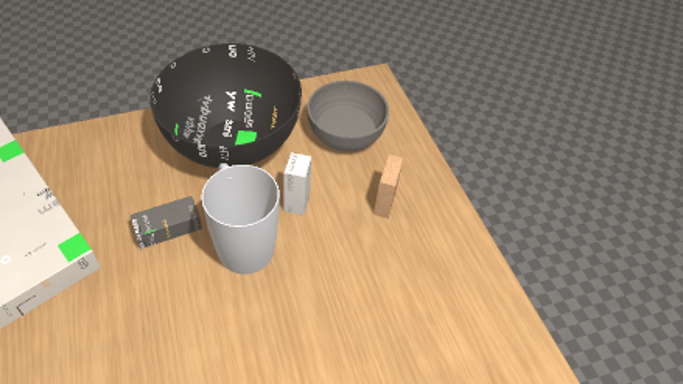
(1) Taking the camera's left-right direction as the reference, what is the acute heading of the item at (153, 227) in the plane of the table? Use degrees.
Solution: 25 deg.
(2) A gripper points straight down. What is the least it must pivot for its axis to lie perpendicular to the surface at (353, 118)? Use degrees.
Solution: 1 deg.
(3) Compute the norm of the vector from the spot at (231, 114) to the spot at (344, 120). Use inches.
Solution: 6.1 inches.
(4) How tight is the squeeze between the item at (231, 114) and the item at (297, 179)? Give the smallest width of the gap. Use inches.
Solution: 0.9 inches.
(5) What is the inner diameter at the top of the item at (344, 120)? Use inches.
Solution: 3.9 inches.
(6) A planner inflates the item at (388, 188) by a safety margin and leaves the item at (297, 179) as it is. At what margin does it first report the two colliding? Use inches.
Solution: 3.2 inches.
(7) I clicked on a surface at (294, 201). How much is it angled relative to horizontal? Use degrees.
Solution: 90 deg.
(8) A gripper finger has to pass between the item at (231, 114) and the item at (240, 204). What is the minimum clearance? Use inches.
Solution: 0.4 inches.
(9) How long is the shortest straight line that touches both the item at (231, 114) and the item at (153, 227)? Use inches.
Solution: 1.5 inches.
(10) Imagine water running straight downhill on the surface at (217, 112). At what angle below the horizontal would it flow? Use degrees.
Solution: 37 deg.
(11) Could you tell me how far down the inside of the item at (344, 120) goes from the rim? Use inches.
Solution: 1.5 inches.
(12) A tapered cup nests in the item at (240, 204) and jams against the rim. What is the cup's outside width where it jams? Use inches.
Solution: 3.0 inches.
